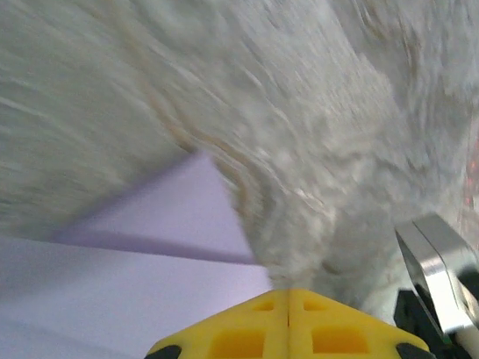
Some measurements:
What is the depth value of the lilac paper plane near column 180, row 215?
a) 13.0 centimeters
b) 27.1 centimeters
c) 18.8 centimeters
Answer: a
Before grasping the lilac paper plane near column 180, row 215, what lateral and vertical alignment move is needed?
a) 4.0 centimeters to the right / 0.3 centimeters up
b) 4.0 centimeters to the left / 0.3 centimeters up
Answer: b
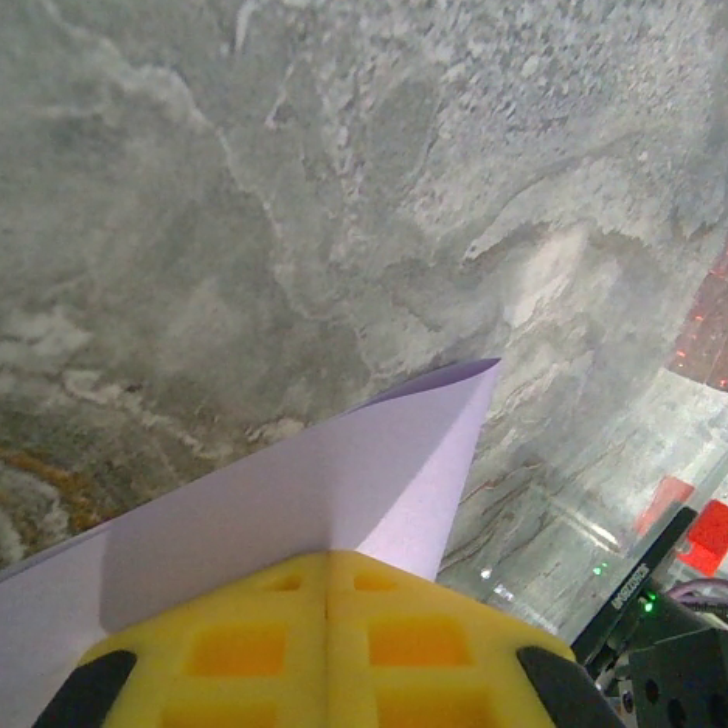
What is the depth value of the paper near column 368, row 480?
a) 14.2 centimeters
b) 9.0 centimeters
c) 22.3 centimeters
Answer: b
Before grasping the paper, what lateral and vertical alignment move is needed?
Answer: 0.7 centimeters to the right / 1.6 centimeters up
